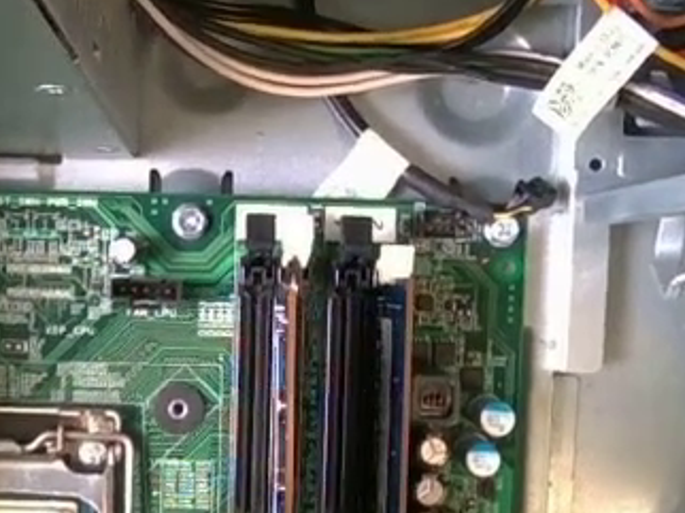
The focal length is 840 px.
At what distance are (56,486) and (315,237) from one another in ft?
0.268

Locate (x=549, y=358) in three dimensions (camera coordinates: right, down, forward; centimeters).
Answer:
(5.0, 2.5, 21.3)

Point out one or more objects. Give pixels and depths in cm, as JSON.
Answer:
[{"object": "green motherboard", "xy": [28, 301], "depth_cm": 18.6}]

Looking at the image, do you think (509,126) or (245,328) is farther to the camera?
(509,126)

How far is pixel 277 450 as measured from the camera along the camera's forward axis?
0.170 metres

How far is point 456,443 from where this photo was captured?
0.195 m

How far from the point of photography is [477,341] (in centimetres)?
20.3

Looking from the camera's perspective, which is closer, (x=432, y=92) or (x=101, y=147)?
(x=101, y=147)

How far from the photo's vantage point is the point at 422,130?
8.34 inches

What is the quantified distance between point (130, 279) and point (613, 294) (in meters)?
0.122

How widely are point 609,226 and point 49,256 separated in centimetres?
13.2

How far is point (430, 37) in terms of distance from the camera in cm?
20.2

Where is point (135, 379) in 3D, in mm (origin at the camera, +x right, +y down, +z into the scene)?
(-48, 29, 189)

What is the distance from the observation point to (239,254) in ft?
0.607

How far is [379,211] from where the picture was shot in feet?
0.620

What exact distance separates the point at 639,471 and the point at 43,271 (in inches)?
6.25

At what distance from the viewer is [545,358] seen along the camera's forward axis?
8.38 inches
